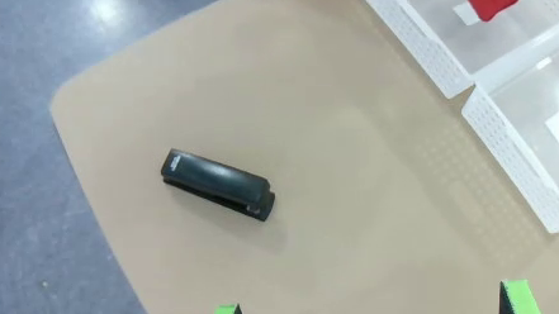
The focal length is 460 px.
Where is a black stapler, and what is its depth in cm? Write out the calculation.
Location: (241, 191)
Opposite edges: (163, 163), (273, 203)
Size in the image = √((273 − 163)² + (203 − 163)²) = 117 px
Real size ≈ 12.1 cm
Depth = focal length × real size / size in the image = 460 × 12.1 / 117 = 47.6 cm
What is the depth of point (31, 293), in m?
1.194
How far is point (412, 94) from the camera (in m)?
0.562
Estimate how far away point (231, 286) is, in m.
0.455
